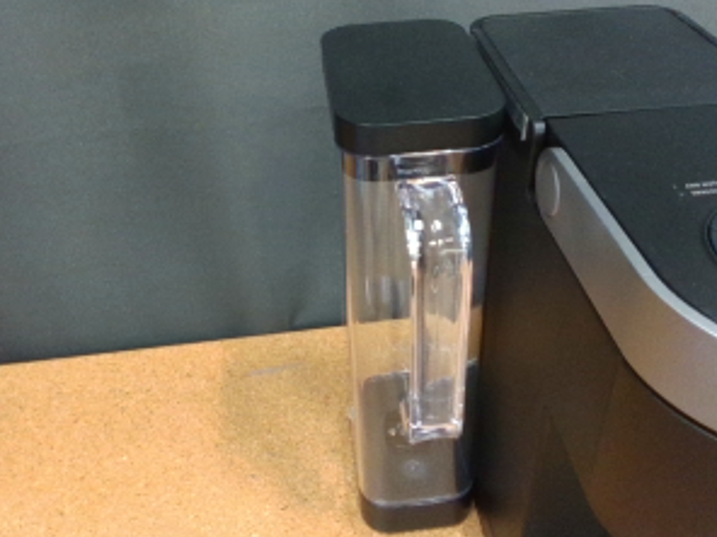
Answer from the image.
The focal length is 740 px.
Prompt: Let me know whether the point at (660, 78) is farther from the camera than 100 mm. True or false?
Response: true

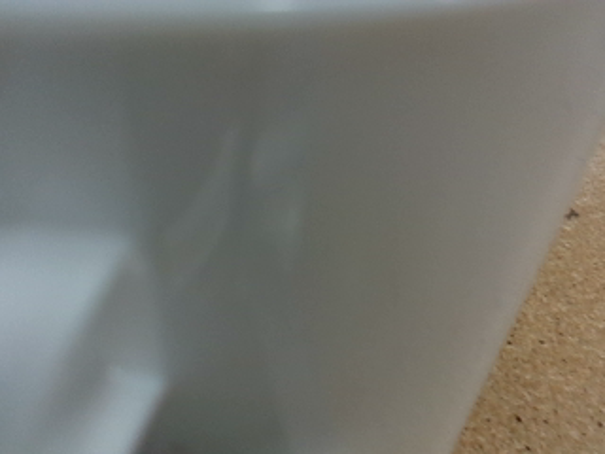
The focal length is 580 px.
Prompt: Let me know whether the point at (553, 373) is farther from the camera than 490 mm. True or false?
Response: false

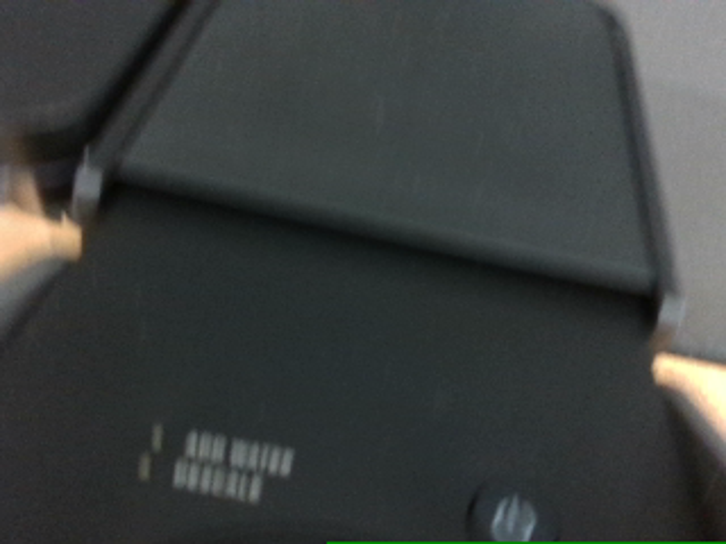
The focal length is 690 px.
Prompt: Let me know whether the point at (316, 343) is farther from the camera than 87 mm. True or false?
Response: true

